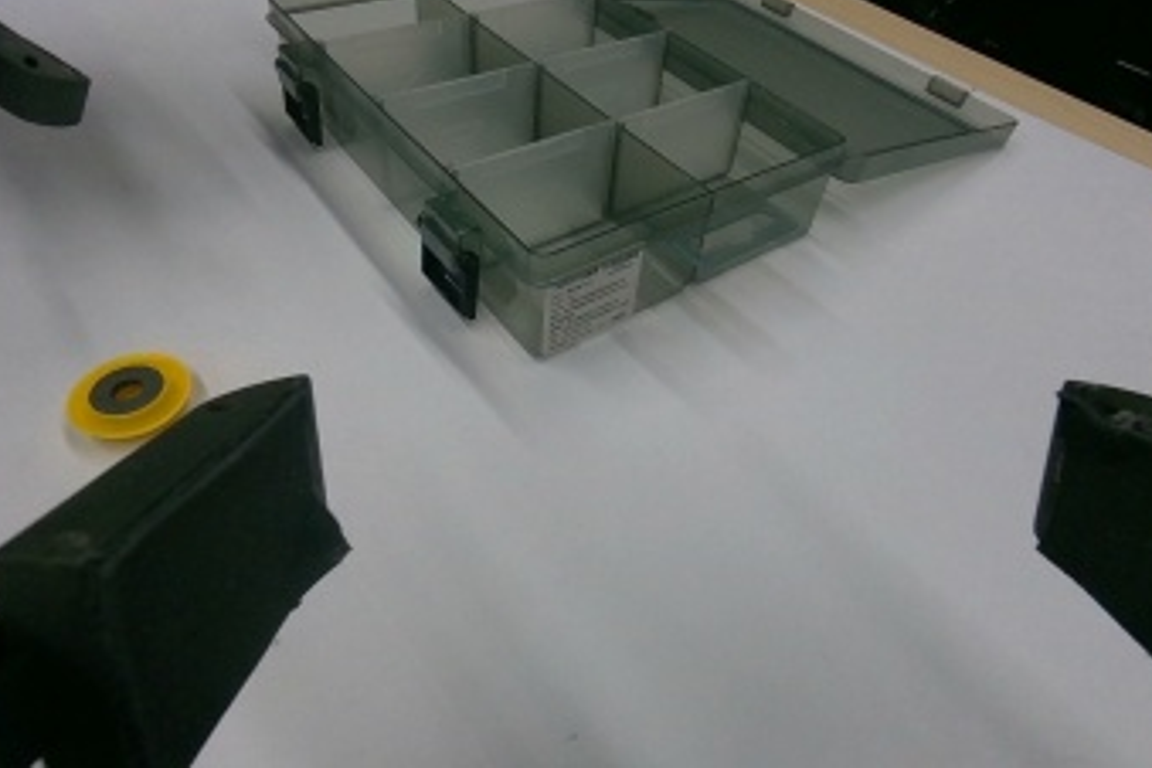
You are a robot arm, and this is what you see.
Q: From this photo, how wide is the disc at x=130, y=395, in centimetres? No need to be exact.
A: 3
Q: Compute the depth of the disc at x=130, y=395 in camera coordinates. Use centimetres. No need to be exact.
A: 19
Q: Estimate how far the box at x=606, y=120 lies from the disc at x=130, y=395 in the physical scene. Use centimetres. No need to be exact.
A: 16
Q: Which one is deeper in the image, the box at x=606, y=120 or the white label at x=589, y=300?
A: box
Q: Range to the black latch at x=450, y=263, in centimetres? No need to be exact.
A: 22
